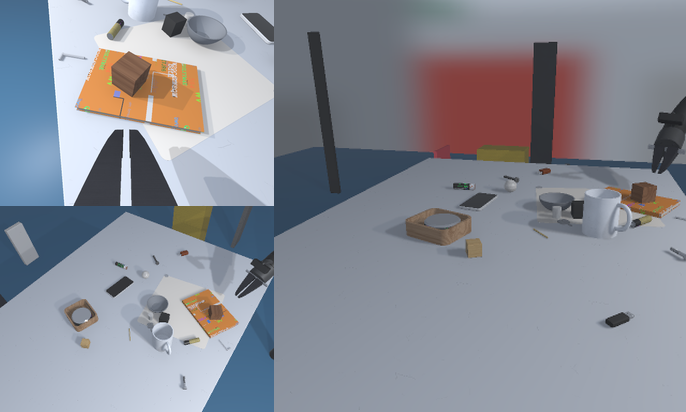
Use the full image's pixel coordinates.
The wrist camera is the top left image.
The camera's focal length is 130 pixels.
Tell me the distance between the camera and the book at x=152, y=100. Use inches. 9.2 inches
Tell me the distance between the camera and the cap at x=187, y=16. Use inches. 13.7 inches
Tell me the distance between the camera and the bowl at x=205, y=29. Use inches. 13.9 inches
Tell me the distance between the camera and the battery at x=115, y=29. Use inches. 12.3 inches
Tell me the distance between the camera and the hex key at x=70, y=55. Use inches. 11.0 inches
